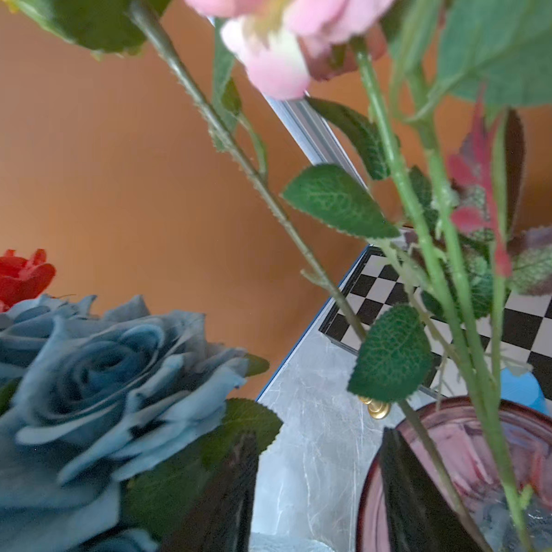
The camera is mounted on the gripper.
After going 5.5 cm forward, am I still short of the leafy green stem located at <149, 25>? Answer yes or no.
yes
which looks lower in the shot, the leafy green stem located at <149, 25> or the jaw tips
The jaw tips are lower in the shot.
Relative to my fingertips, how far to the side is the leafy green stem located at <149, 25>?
Maybe 6.0 cm left.
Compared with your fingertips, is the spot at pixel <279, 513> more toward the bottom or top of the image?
The spot at pixel <279, 513> is closer to the bottom edge than the fingertips.
